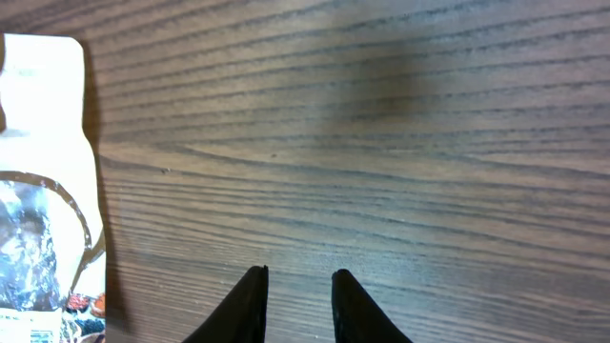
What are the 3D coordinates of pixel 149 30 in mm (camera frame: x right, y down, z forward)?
(-74, -68, 149)

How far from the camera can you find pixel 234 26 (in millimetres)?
139

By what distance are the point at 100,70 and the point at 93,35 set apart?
1.7cm

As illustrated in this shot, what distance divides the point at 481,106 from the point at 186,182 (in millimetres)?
149

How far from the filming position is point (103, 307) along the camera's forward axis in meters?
0.205

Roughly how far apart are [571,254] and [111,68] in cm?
23.8

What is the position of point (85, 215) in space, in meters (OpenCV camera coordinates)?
(-0.140, 0.029, 0.198)

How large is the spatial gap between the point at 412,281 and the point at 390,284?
0.037ft

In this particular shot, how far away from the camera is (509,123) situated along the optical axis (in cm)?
12.5

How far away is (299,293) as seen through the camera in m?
0.178

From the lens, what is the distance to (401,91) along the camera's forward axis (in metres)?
0.131

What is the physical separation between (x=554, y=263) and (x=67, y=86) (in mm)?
260

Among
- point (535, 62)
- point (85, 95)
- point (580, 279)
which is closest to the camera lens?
point (535, 62)

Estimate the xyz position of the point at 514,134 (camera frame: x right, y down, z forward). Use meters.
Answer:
(0.087, -0.015, 0.125)

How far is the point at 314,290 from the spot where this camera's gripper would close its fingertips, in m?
0.086

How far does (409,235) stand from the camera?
0.150 m

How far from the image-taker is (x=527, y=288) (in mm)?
145

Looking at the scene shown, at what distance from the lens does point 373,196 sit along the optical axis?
148 millimetres

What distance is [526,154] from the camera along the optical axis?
12.7 cm

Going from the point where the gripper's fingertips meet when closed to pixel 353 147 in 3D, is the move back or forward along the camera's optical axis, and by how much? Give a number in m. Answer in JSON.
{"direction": "forward", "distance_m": 0.048}

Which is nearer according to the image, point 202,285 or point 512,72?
point 512,72

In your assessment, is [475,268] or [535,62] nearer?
[535,62]

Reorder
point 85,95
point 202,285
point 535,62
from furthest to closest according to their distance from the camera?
point 202,285 > point 85,95 > point 535,62

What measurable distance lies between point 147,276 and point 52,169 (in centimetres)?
9.0

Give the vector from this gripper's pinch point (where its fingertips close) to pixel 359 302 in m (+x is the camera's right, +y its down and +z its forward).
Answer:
(0.013, -0.005, -0.025)

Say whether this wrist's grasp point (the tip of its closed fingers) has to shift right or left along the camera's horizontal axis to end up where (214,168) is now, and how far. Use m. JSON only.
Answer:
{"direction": "left", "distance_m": 0.046}
